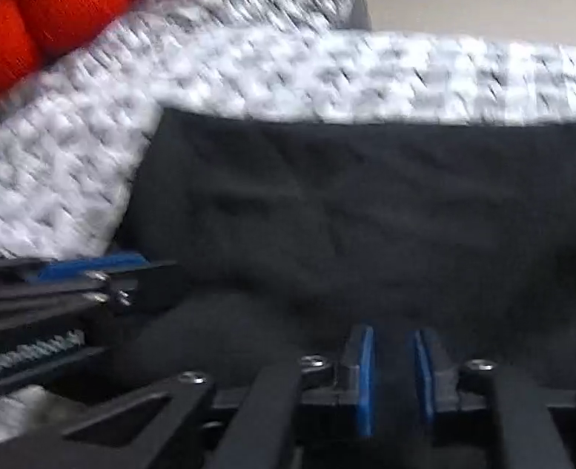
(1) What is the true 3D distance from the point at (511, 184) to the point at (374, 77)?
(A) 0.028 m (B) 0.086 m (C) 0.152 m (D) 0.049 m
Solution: C
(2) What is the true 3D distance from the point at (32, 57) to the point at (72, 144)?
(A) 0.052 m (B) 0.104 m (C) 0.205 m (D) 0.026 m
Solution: C
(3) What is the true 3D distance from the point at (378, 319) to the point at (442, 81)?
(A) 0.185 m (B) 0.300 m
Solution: A
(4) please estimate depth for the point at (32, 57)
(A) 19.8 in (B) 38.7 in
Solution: A
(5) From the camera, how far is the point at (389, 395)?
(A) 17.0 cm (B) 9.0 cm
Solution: A
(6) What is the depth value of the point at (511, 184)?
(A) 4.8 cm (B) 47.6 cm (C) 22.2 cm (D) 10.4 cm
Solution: C
